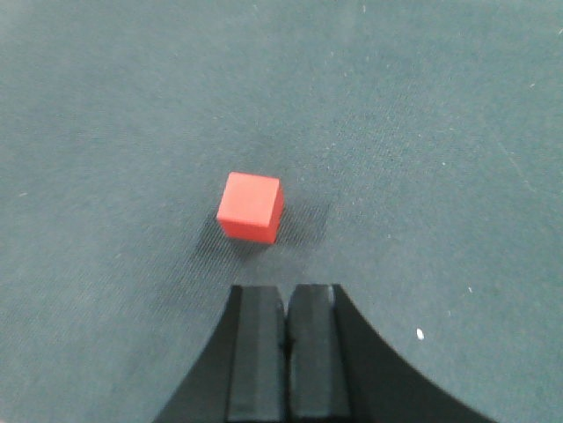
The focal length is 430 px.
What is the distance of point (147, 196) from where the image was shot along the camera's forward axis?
0.335 m

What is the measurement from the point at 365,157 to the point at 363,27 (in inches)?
5.56

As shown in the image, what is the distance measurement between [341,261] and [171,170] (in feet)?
0.494

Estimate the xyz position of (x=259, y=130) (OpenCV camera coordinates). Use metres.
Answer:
(-0.018, -0.054, 0.357)

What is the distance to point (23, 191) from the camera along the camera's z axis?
13.60 inches

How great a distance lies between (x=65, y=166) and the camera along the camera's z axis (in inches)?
13.94

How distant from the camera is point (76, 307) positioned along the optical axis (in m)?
0.297

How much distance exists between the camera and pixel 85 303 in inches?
11.75

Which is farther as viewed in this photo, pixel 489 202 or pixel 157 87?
pixel 157 87

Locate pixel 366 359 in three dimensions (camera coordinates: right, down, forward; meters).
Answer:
(0.016, 0.030, 0.082)

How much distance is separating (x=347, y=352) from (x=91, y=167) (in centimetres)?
31.8

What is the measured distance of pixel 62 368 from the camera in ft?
0.916

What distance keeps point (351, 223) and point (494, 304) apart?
104mm

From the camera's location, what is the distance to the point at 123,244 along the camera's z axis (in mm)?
317

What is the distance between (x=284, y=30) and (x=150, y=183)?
192mm

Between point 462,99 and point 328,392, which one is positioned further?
point 462,99

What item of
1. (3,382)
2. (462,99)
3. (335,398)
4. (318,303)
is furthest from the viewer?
(462,99)

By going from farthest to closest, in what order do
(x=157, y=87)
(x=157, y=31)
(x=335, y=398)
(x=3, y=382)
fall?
(x=157, y=31) → (x=157, y=87) → (x=3, y=382) → (x=335, y=398)

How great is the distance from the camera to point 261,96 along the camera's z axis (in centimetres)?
37.4

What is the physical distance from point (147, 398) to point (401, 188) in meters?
0.221

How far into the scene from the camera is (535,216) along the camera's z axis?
30.4cm

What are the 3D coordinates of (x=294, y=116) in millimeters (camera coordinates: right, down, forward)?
(11, -67, 361)

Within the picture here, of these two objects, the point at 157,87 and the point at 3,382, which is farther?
the point at 157,87
